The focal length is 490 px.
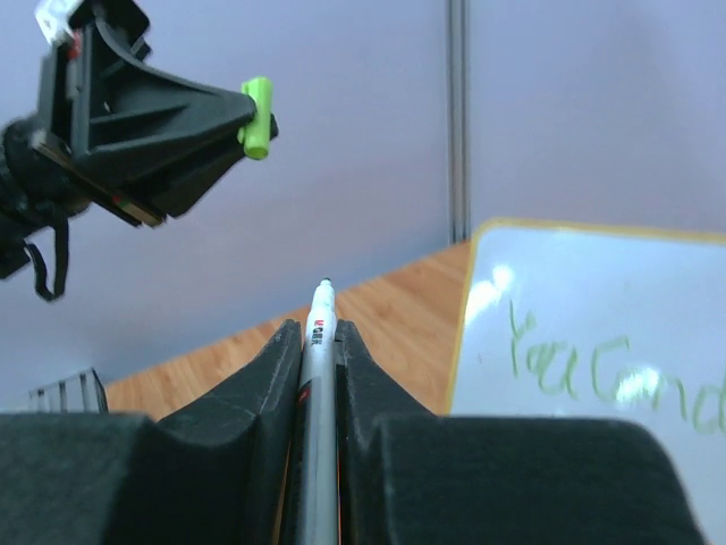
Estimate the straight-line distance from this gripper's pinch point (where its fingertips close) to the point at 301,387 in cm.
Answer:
3.7

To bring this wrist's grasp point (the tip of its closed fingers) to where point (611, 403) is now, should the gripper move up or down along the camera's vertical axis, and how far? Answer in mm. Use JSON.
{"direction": "down", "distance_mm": 92}

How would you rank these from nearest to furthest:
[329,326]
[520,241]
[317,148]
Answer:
[329,326] → [520,241] → [317,148]

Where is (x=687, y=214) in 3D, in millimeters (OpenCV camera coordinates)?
(414, -75, 637)

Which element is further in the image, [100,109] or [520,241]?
[520,241]

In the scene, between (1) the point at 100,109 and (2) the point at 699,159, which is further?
(2) the point at 699,159

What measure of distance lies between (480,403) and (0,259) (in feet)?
1.31

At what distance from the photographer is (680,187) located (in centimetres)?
63.5

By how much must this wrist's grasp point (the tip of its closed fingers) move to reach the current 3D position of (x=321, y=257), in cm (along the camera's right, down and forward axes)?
(-6.2, -4.6, 72.7)

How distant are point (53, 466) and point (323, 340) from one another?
96 millimetres

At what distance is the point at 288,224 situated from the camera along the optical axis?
32.30 inches

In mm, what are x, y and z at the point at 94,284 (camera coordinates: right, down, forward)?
(-391, 17, 690)

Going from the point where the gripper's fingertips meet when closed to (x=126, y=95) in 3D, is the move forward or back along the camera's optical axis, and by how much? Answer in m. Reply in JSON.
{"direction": "forward", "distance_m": 0.093}

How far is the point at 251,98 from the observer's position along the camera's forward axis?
0.22 m

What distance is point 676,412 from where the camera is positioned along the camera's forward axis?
1.313 ft

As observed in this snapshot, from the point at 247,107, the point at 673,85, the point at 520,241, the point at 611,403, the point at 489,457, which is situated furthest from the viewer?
the point at 673,85

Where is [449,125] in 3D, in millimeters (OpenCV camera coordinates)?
(162, -276, 924)

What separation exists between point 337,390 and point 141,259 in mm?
687

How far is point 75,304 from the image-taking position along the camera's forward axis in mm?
687

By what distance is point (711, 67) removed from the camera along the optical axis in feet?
1.85

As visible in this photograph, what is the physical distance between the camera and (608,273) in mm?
434

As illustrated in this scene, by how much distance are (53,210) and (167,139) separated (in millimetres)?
95

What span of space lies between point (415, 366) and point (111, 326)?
1.510ft

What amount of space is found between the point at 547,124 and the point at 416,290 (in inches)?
13.21

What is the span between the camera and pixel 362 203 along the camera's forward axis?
0.88 meters

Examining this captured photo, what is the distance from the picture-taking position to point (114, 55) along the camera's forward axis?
9.73 inches

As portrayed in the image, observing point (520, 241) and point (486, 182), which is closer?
point (520, 241)
